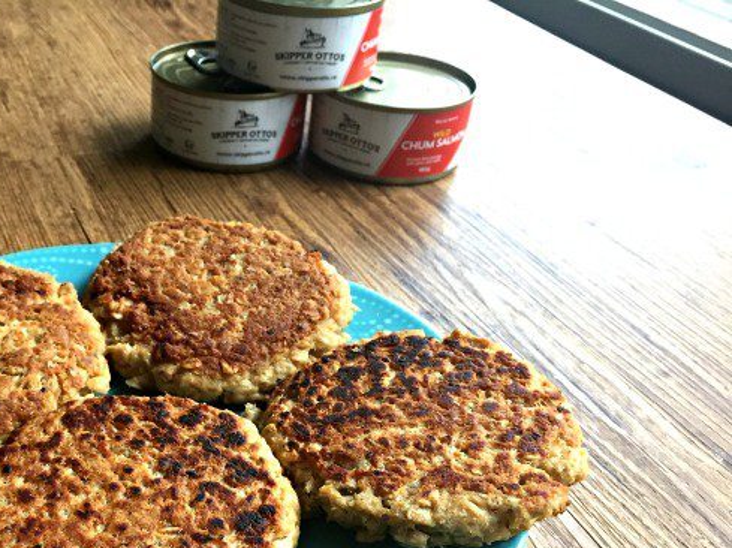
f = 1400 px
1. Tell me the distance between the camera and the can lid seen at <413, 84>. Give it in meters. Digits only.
0.681
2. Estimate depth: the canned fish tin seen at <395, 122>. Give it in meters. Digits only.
0.660
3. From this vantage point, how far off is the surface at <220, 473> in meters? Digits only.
0.474
